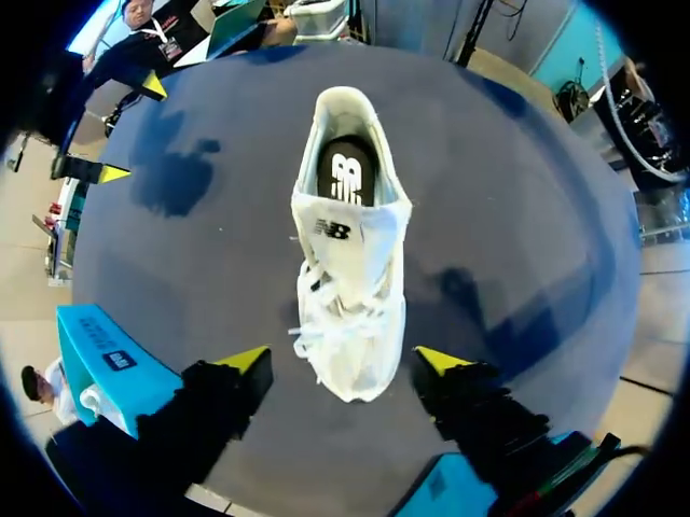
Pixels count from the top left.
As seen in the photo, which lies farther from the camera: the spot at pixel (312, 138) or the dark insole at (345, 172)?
the dark insole at (345, 172)
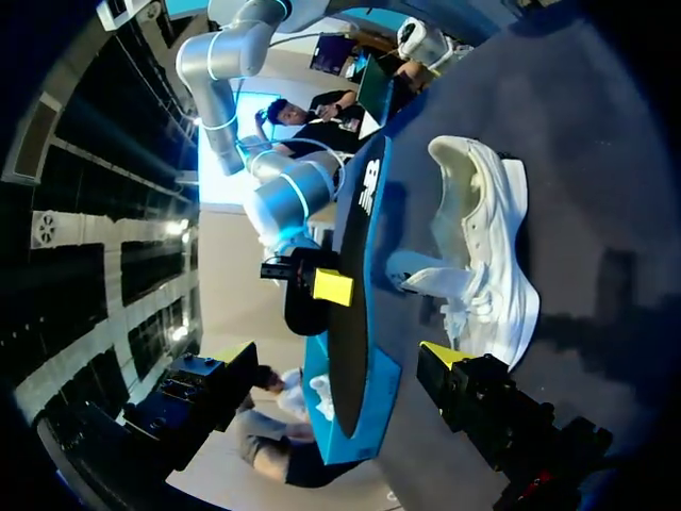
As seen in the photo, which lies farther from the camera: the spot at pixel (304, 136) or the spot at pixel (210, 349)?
the spot at pixel (210, 349)
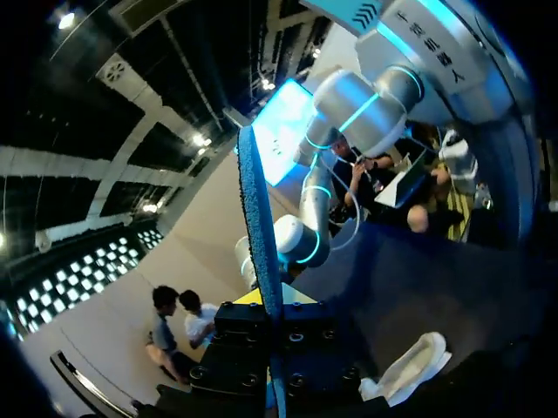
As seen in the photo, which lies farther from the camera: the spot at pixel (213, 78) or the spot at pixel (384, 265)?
the spot at pixel (213, 78)
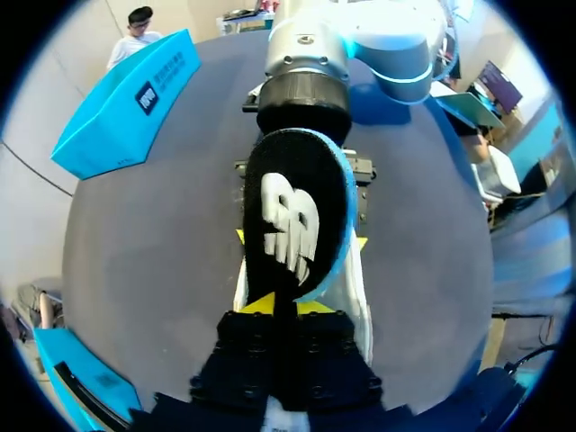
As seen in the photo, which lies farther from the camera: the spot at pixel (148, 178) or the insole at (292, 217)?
the spot at pixel (148, 178)
